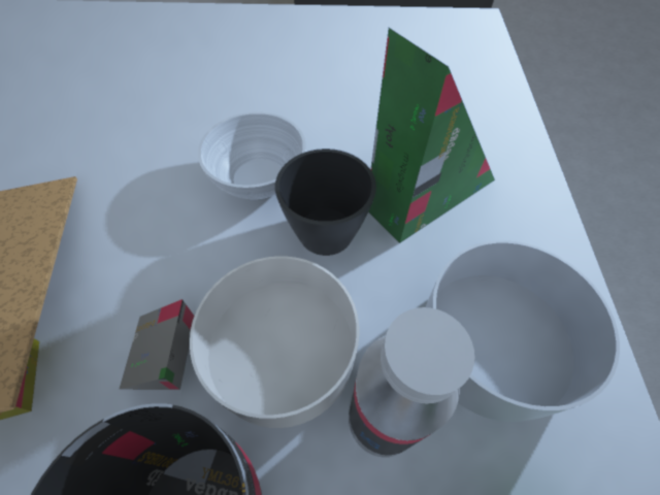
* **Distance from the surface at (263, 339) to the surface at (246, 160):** 176mm
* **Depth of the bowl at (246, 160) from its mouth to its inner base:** 36mm
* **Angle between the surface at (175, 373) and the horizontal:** 90 deg
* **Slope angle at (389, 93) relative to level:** 90 deg
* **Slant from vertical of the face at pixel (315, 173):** 11 deg
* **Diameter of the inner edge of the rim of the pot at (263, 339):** 98mm
